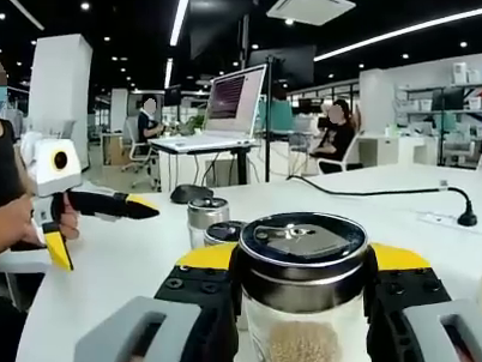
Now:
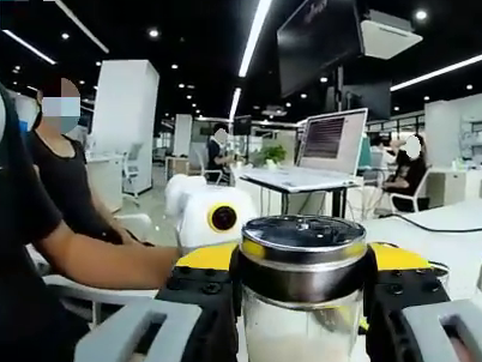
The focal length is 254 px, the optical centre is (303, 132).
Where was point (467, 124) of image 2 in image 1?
[402, 92]
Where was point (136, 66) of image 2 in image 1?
[68, 41]
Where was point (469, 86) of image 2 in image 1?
[405, 56]
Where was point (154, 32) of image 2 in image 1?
[85, 5]
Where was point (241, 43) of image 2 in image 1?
[172, 11]
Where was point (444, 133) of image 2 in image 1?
[378, 101]
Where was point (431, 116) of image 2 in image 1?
[365, 84]
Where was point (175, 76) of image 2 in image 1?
[108, 48]
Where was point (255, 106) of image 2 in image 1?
[189, 76]
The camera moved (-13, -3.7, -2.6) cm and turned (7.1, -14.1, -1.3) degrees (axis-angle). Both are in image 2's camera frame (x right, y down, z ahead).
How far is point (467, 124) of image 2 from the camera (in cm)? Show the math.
Same point in image 1: (402, 92)
Lens distortion: too large to triangulate
Depth: about 483.8 cm
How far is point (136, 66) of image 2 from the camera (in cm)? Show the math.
Same point in image 1: (68, 41)
Lens distortion: too large to triangulate
Depth: about 400.5 cm
